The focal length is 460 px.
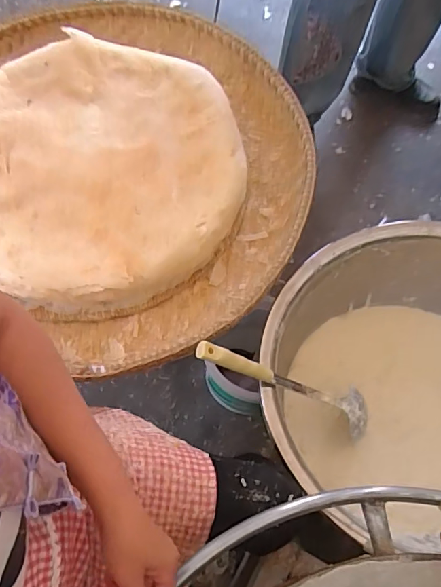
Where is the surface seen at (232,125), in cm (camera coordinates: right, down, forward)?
(0.6, -27.3, 87.6)

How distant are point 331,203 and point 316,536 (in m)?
0.997

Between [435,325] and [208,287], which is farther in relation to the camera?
[435,325]

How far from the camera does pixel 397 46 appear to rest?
5.062 feet

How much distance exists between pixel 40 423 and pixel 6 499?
0.130m

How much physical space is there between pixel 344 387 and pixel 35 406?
0.656 m

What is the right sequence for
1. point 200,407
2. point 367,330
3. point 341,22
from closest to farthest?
point 367,330 < point 200,407 < point 341,22

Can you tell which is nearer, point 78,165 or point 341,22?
point 78,165

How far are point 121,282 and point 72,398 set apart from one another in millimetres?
322

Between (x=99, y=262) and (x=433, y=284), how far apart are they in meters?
0.617

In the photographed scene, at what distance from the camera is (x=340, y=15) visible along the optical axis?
45.99 inches

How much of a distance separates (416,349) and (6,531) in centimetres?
84.6

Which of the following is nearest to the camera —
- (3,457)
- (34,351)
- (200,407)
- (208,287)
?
(3,457)

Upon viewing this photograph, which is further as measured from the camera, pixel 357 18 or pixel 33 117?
pixel 357 18

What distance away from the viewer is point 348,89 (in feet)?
5.271

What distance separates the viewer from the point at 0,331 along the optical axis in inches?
14.83

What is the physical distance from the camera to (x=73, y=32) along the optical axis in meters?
0.942

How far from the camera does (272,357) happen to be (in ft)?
2.459

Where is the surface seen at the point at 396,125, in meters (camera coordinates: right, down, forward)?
(0.490, -0.461, 1.578)

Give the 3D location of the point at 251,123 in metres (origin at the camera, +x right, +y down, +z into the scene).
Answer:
(0.043, -0.310, 0.991)

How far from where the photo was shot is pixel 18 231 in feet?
2.475

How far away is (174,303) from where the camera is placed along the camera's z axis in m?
0.771

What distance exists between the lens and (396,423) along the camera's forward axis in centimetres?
87.0
